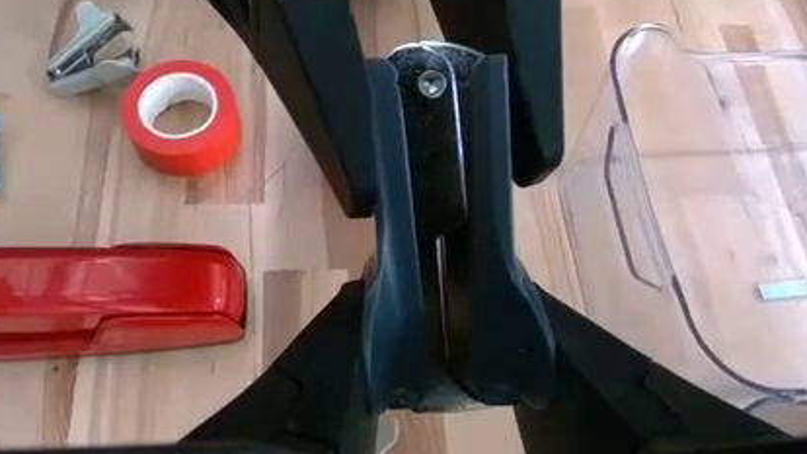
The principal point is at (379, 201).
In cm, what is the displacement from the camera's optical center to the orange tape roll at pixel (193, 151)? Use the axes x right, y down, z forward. (-10.3, -2.6, 33.6)
